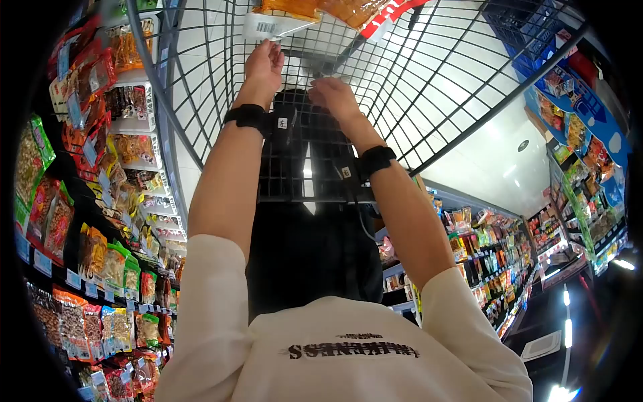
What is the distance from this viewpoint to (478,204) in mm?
2082

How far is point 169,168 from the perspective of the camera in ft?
2.985

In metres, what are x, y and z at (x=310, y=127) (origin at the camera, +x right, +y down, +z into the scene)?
(-0.028, -0.187, 0.500)

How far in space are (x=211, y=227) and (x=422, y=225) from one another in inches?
10.34

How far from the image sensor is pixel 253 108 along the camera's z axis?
259mm

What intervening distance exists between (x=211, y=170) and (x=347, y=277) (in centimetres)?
40.1

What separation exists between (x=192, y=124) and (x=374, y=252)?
0.758 metres

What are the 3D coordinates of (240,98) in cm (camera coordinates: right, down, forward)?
(-12.4, -15.5, 26.7)

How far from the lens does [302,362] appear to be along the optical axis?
0.135 metres

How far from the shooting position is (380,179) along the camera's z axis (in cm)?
30.2

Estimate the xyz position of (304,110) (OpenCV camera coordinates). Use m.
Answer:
(-0.045, -0.239, 0.504)

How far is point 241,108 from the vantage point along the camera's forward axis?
25.1 centimetres

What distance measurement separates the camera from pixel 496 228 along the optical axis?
251.0 centimetres

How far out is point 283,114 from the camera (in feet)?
1.548

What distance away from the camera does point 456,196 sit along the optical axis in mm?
1891
